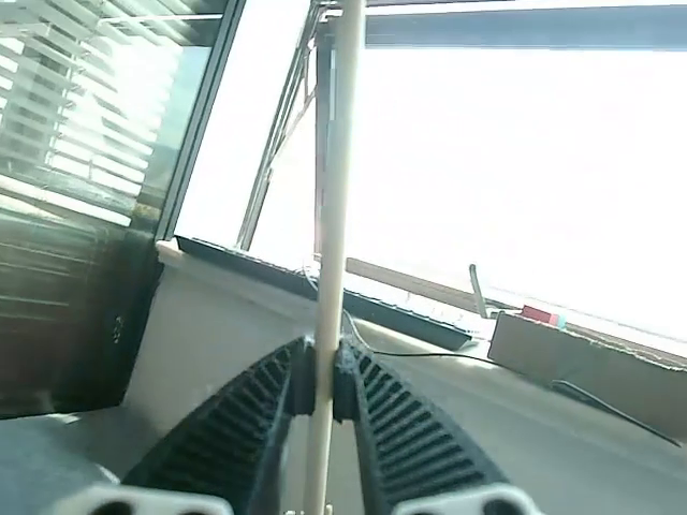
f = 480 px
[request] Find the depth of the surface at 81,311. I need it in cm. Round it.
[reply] Roughly 69 cm from the viewpoint.
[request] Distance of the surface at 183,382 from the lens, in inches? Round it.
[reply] Roughly 29 in.
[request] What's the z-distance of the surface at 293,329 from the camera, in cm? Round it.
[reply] 63 cm or so.
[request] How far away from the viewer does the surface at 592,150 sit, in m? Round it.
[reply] Roughly 0.65 m from the viewpoint.
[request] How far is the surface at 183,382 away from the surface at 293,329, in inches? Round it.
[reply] Around 9 in.
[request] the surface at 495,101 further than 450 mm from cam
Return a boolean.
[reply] True
